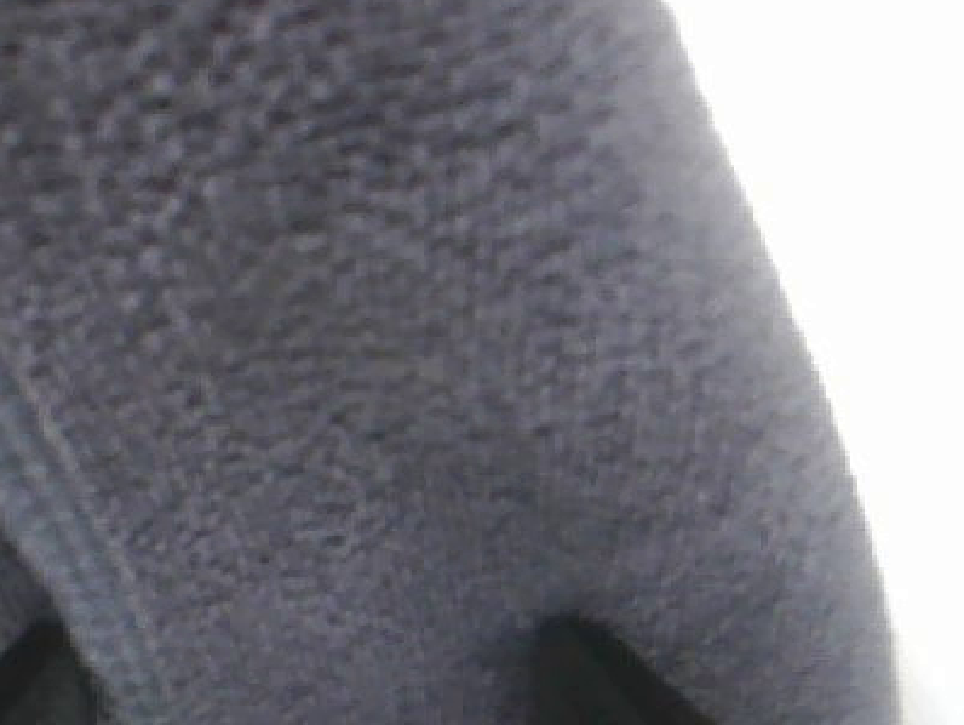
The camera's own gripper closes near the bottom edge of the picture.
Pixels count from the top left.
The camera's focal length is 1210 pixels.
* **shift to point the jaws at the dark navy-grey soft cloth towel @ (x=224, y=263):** left 0.3 inches, up 2.0 inches
